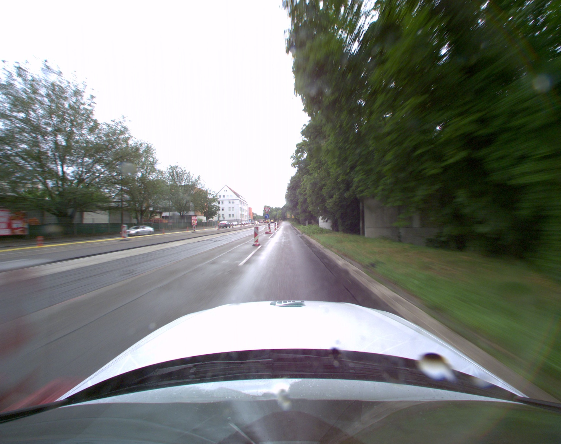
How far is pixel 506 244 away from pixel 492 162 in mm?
4240

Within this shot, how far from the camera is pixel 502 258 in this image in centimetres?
670

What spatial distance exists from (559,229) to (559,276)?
96 cm

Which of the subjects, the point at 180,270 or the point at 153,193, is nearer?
the point at 180,270

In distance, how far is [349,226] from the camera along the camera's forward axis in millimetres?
20415

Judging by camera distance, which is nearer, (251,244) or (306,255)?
(306,255)

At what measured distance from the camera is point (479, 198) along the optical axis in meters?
6.98

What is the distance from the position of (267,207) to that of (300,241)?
12143 mm

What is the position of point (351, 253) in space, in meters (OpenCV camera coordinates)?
(2.46, 1.19, 7.66)

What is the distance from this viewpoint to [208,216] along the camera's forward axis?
73.6 meters

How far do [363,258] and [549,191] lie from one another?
4102mm

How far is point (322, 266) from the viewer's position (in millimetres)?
6982

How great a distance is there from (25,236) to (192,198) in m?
31.0

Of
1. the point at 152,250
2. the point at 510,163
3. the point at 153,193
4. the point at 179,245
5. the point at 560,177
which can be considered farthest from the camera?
the point at 153,193

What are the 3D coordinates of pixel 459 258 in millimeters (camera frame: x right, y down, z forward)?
(5395, 1154, 6456)

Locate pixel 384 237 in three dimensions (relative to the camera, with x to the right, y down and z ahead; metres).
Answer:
(6.68, 1.11, 14.08)

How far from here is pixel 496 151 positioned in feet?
16.0

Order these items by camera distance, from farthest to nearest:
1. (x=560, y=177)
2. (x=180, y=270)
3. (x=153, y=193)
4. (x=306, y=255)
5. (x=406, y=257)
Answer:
(x=153, y=193)
(x=306, y=255)
(x=406, y=257)
(x=180, y=270)
(x=560, y=177)

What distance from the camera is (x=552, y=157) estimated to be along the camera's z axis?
397 centimetres

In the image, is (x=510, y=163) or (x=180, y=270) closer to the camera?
(x=510, y=163)

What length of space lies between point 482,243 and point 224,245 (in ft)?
41.5

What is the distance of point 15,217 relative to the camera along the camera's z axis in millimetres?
20632

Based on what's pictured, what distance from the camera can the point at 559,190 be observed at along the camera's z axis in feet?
12.6
